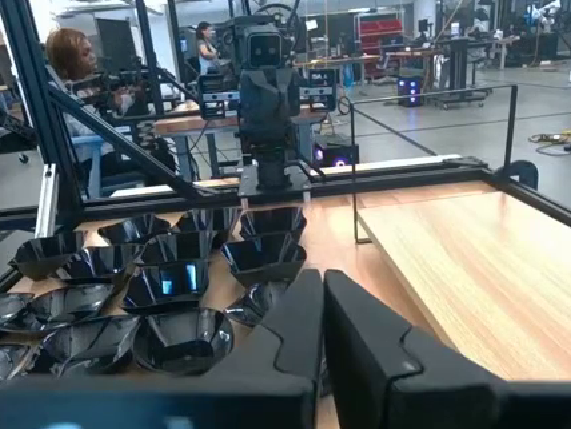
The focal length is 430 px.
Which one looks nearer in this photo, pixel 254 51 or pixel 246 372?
pixel 246 372

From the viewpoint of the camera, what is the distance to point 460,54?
388.5 centimetres

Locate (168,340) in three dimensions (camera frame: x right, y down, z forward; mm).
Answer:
(-101, 109, 371)

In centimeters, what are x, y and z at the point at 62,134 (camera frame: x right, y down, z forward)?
(-35.1, -12.6, 67.2)

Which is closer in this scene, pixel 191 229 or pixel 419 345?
pixel 419 345

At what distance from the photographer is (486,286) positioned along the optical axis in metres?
0.41

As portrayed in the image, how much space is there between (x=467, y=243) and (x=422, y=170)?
278mm

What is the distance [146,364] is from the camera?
1.127ft

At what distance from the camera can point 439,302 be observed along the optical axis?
39.2 centimetres

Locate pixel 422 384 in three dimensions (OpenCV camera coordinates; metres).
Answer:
(0.018, 0.022, 0.056)

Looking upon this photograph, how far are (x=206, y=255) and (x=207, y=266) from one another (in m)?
0.05

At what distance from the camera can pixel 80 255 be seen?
512 millimetres

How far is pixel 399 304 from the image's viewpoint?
439 mm

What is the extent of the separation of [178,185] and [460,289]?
1.563ft

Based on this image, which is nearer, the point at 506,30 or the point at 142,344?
the point at 142,344

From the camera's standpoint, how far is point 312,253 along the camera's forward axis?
56.4cm

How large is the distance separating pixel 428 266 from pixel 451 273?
0.080 ft

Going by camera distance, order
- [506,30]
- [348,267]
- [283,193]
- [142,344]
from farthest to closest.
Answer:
1. [506,30]
2. [283,193]
3. [348,267]
4. [142,344]

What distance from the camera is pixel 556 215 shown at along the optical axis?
1.805 feet

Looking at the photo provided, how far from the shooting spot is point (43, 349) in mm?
354

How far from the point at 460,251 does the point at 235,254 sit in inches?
10.01

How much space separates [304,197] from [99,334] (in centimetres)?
40.2

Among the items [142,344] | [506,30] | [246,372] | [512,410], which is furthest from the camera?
[506,30]
